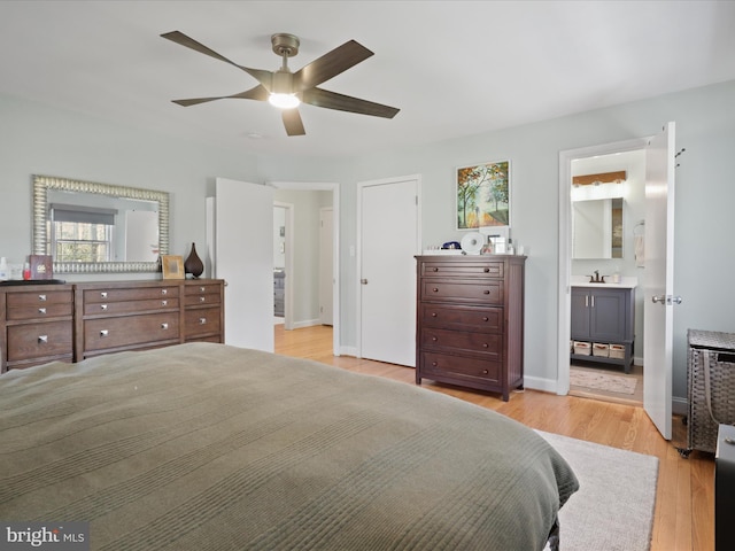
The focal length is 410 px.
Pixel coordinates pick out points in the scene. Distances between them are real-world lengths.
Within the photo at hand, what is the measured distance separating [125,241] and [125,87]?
1.43m

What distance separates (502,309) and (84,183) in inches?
144

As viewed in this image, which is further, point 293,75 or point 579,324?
point 579,324

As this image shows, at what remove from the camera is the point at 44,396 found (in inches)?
48.1

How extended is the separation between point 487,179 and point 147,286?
320 centimetres

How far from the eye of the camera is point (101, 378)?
1.42 metres

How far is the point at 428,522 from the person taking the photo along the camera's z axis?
27.8 inches

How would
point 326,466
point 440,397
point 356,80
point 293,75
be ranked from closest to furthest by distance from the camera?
1. point 326,466
2. point 440,397
3. point 293,75
4. point 356,80

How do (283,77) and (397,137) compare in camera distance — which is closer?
(283,77)

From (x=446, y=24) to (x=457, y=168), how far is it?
204 centimetres

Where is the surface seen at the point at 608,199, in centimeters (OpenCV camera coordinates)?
(281, -89, 484)

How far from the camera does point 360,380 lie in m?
1.47

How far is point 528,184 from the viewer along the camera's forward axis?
3.74m

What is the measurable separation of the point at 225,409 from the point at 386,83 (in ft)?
8.23

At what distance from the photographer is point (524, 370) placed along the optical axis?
3.78m

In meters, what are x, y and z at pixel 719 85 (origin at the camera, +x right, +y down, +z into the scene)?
(2.46, -1.33, 2.90)

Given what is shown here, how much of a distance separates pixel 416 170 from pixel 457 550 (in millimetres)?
4093

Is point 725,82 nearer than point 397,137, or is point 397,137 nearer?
point 725,82

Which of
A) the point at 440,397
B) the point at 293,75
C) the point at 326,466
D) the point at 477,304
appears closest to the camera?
the point at 326,466

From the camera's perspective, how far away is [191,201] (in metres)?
4.30

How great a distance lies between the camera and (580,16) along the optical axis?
83.1 inches

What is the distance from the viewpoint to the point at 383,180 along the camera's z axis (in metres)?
4.66

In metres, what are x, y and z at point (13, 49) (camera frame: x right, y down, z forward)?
(-2.10, -1.34, 2.46)
